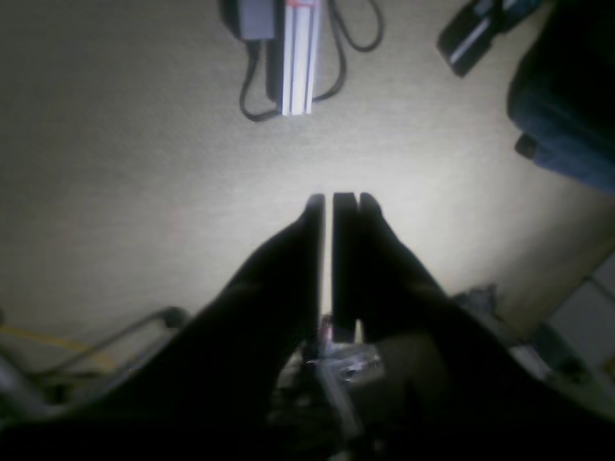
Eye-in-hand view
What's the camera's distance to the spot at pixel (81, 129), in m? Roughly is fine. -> Close to 0.58 metres.
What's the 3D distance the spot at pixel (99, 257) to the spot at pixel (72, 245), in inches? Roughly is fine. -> Roughly 2 inches.
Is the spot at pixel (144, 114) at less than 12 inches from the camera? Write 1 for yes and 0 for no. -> 0
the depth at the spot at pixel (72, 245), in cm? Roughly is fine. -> Approximately 71 centimetres.
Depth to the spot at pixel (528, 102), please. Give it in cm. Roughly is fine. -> Depth: 86 centimetres.
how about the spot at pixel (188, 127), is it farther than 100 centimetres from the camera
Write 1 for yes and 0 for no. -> 0
